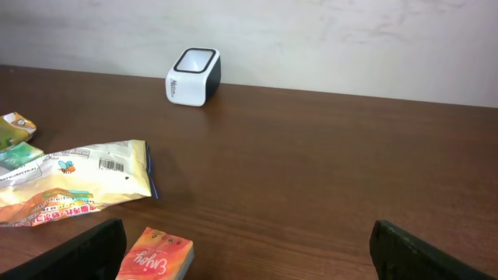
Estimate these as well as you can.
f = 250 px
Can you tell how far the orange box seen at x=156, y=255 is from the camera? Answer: That's 21.3cm.
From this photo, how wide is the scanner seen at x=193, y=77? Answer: Somewhere near 12.0cm.
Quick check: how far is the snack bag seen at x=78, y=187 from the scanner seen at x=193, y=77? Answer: Around 30.6cm.
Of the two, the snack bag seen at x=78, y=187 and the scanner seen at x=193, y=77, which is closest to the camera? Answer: That would be the snack bag.
